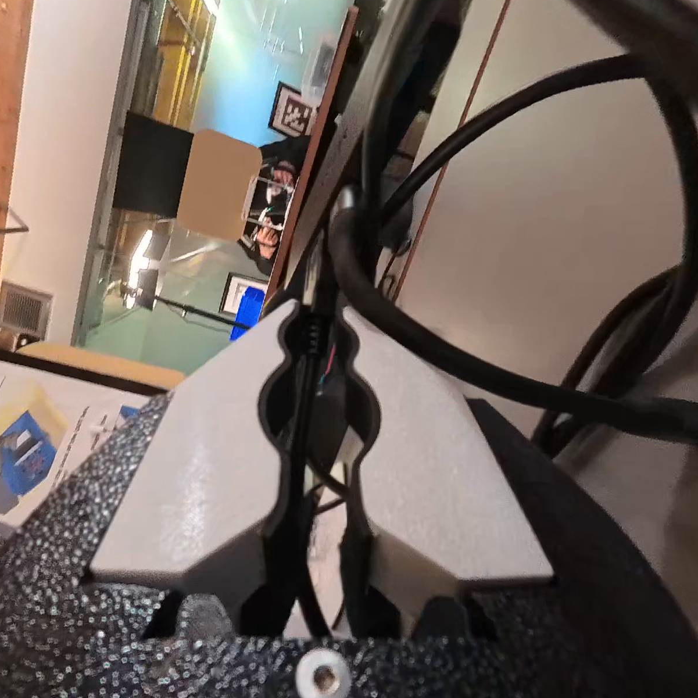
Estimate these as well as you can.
<question>Depth ordering question: the surface at (496, 614) in front of the surface at (268, 607) relative to the camera? Answer in JSON.</question>
<answer>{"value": true}</answer>
<question>Distance from camera to the surface at (117, 213) minus distance to the surface at (468, 111): what is it (inches)? Answer in JSON.</question>
<answer>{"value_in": 132.4}</answer>
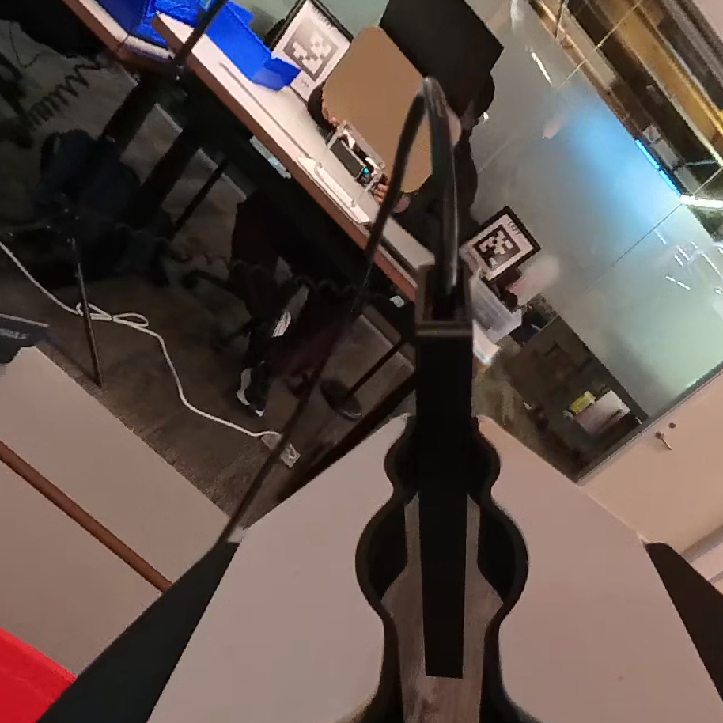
<question>Depth ordering question: the surface at (671, 236) in front of the slim black USB hub at (442, 500) relative to the camera? Answer in JSON.</question>
<answer>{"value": false}</answer>
<question>Distance from camera to the surface at (224, 375) minus distance to the surface at (570, 570): what is it (inches)? Answer in JSON.</question>
<answer>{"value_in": 98.2}</answer>
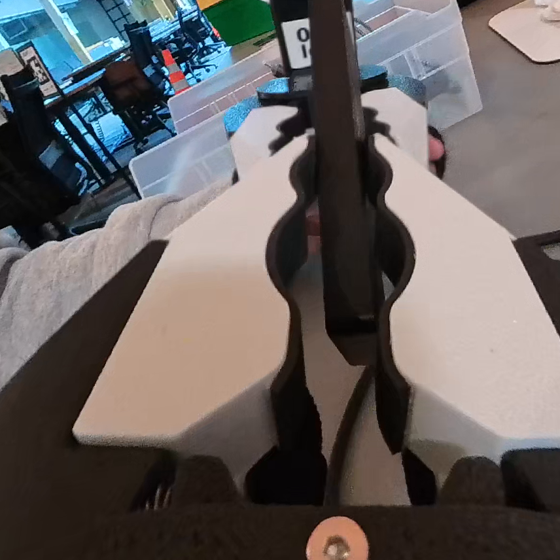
<question>Depth ordering question: the slim black hub at (337, 169) in front of the surface at (347, 441) relative to the camera? Answer in JSON.</question>
<answer>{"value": true}</answer>
<question>Distance from camera to the surface at (139, 35) minus distance to the surface at (226, 533): what is it (inches)? Answer in JSON.</question>
<answer>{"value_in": 178.4}</answer>
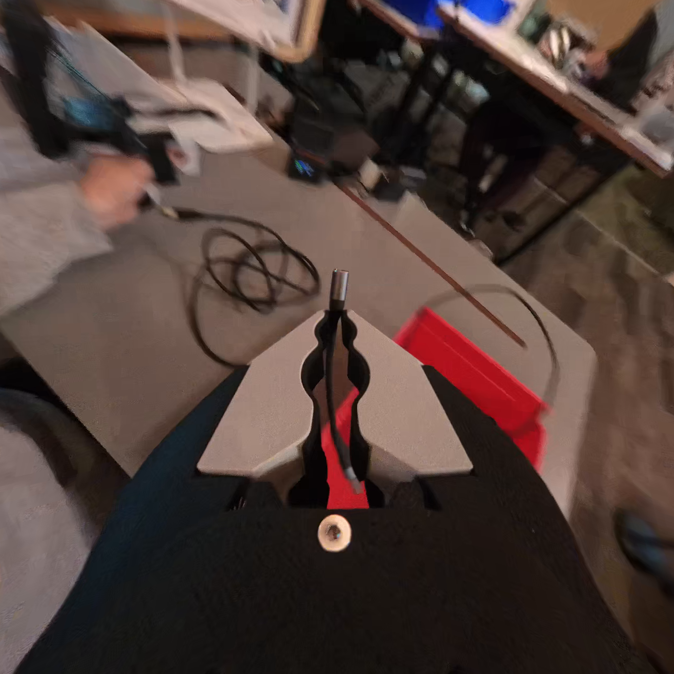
<question>Depth ordering question: the surface at (51, 313) in front of the surface at (399, 86) relative to the camera? Answer in JSON.</question>
<answer>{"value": true}</answer>
<question>Distance from camera to the surface at (488, 109) minus distance to the surface at (138, 87): what is it (inches)? Answer in JSON.</question>
<answer>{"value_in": 47.3}</answer>
